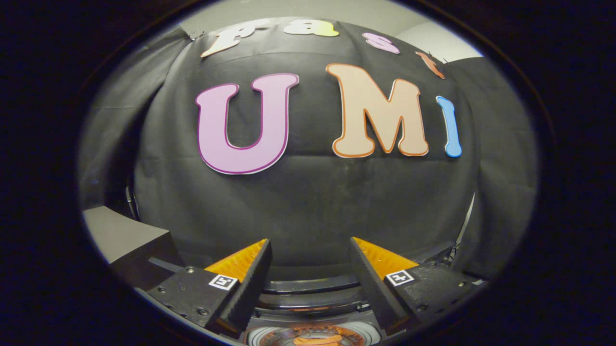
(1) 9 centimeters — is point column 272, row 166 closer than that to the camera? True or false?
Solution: false
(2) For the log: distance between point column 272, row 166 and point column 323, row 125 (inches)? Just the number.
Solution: 2.6
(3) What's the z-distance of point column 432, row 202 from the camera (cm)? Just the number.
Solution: 17.2
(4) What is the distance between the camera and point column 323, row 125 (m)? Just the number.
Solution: 0.144
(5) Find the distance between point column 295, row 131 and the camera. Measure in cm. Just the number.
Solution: 14.3
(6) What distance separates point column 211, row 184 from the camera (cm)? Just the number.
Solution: 14.6
